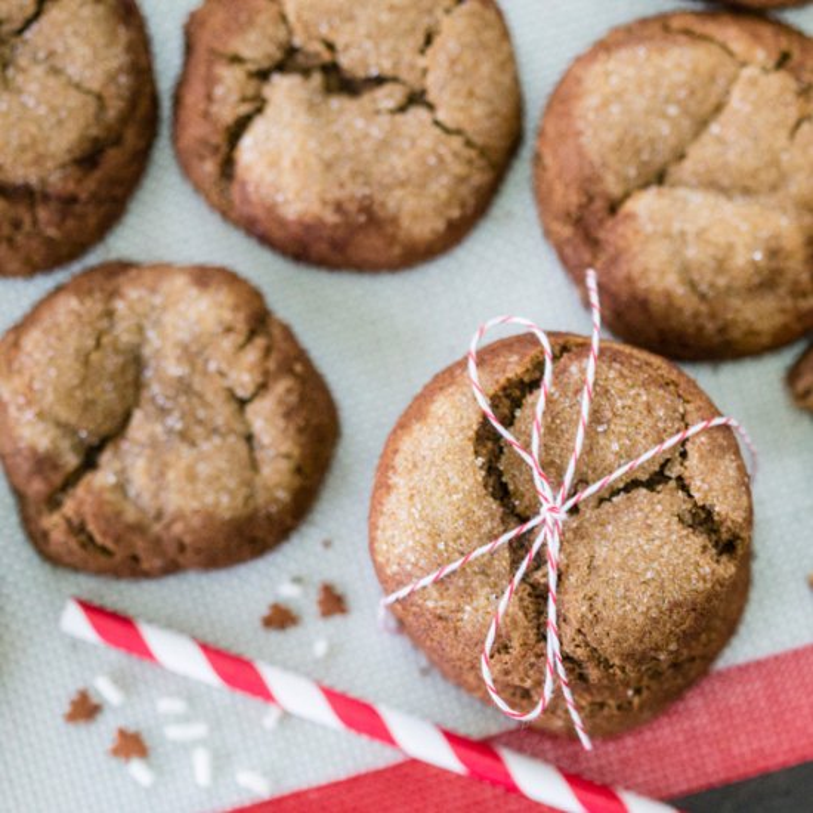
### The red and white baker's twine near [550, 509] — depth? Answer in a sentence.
Looking through the camera, the red and white baker's twine near [550, 509] is about 28.6 cm away.

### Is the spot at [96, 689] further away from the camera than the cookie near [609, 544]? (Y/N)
Y

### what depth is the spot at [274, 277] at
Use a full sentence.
The distance between the camera and the spot at [274, 277] comes out to 35.6 cm.

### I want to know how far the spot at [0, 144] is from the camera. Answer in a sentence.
The z-distance from the camera to the spot at [0, 144] is 33.2 cm.

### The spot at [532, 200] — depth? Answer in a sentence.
The distance between the lens and the spot at [532, 200] is 35.7 cm.

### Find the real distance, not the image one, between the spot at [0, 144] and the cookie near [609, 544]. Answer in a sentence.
Measured in 3D, the distance from the spot at [0, 144] to the cookie near [609, 544] is 14.7 cm.

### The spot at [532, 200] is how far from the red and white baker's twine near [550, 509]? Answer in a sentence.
Taking depth into account, the red and white baker's twine near [550, 509] and the spot at [532, 200] are 9.5 cm apart.

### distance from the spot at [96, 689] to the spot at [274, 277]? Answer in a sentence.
Taking depth into account, the spot at [96, 689] and the spot at [274, 277] are 9.6 cm apart.

